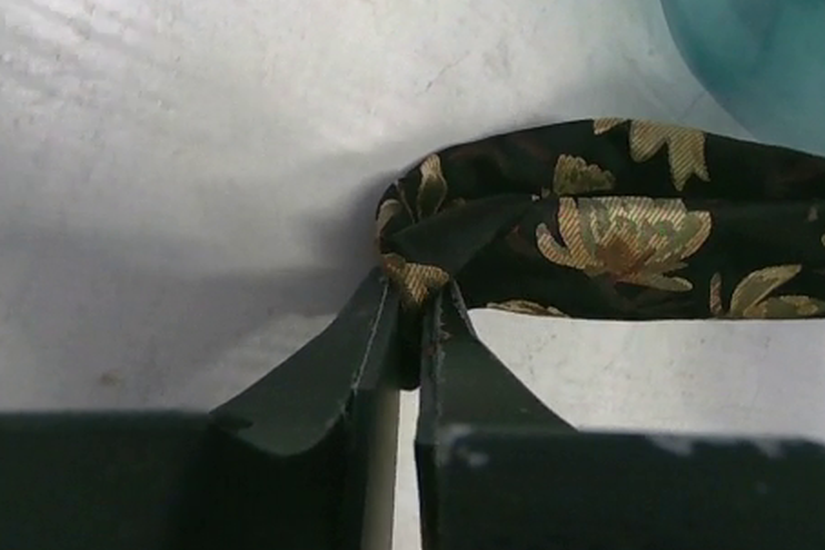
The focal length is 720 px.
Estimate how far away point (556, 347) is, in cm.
20.2
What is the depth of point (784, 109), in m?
0.17
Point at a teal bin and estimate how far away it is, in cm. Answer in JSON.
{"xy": [795, 40], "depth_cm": 15.3}
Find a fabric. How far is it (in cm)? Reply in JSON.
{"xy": [616, 218], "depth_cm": 14.0}
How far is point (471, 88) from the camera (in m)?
0.17
